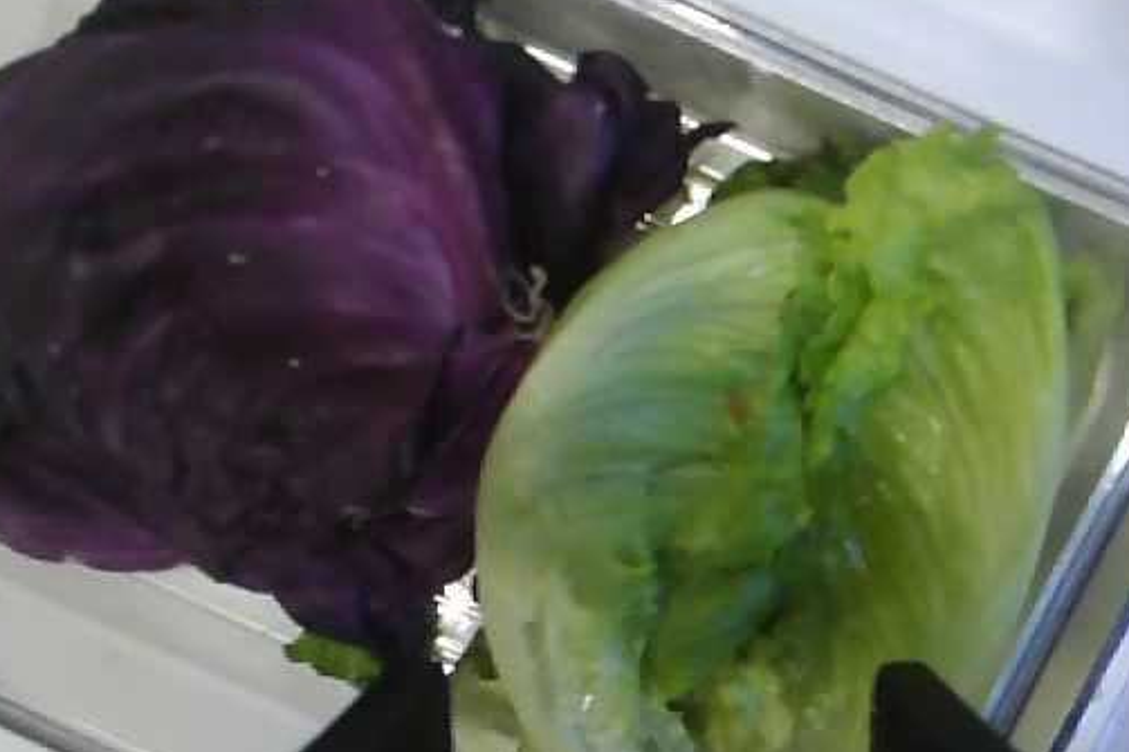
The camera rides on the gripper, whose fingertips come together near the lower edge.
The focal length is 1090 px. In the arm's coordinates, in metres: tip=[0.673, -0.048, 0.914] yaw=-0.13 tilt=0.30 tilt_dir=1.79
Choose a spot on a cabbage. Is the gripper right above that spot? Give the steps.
Cabbage: at (281, 225)
Going straight down, the gripper lands at: (694, 623)
Offset right in the picture ≈ -0.059 m
Offset up in the picture ≈ 0.060 m
Picture right, in the arm's axes = (cos(yaw), sin(yaw)) = (cos(-0.13), sin(-0.13)) = (0.992, -0.130)
Picture up, in the arm's axes = (-sin(yaw), cos(yaw)) = (0.130, 0.992)
Move = offset right × picture right + offset up × picture up = -0.059 × (0.992, -0.130) + 0.060 × (0.130, 0.992) = (-0.051, 0.067) m
New position = tip + move = (0.673, -0.048) + (-0.051, 0.067) = (0.622, 0.019) m
Distance to move = √((-0.051)² + 0.067²) = 0.084 m
Lined up (within 0.02 m)? 0.084 ≥ 0.02, so no
